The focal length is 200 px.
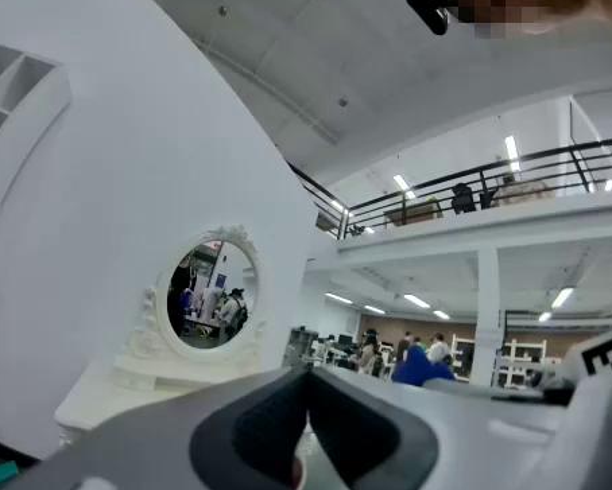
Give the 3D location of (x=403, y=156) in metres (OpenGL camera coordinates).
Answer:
(2.312, 2.140, -4.453)

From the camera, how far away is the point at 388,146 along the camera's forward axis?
412.9 cm

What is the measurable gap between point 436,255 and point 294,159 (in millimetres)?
4745

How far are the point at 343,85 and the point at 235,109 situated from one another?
3.761 m

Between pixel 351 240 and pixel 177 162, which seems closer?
pixel 177 162

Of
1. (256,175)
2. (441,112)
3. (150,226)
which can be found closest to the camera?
(150,226)

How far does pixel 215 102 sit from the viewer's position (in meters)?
1.114

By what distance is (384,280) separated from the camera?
450.8 cm

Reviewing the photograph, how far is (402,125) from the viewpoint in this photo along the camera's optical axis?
3.809m

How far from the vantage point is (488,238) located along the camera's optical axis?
211.9 centimetres

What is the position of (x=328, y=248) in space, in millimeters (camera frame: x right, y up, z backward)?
(448, -65, -4066)

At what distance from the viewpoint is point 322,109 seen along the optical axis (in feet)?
14.456

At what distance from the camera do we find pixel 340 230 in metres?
4.199

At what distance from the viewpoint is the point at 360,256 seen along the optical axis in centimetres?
354.4

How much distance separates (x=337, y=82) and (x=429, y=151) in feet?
8.140

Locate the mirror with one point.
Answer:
(212, 294)

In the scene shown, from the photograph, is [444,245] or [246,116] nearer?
[246,116]

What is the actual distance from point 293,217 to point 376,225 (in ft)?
8.101
